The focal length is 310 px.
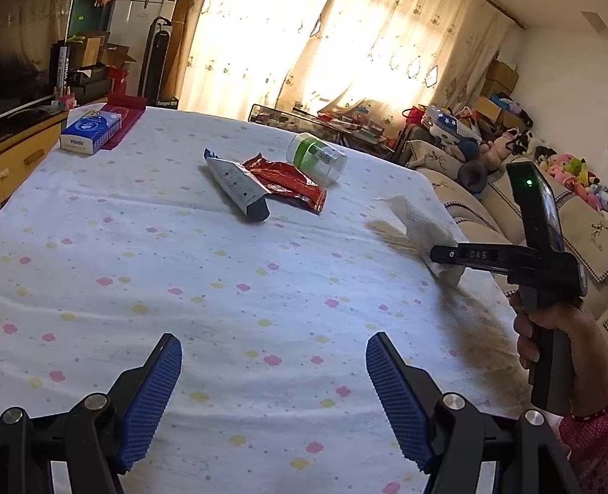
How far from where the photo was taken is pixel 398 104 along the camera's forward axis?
8.742 feet

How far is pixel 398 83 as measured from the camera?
2548 millimetres

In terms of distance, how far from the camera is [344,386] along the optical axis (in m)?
0.182

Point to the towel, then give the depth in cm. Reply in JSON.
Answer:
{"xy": [421, 228], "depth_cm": 34.2}

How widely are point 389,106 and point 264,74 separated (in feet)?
3.937

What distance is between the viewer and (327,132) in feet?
8.441

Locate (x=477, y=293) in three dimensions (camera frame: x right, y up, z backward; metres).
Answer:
(0.221, -0.056, -0.345)

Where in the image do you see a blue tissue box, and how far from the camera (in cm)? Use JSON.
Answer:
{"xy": [92, 132], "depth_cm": 28.6}

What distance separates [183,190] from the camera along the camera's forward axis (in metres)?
0.294

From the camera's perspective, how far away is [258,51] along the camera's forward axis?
2.386 metres

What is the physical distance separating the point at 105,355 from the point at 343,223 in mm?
276

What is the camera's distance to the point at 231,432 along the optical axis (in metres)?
0.134

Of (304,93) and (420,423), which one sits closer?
(420,423)

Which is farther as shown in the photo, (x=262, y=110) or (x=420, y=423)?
(x=262, y=110)

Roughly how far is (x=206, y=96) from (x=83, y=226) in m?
2.830

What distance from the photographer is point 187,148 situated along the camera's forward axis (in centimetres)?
37.2

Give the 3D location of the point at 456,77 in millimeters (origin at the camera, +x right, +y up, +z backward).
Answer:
(1524, 1652, -2435)

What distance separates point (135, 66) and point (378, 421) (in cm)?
260.8
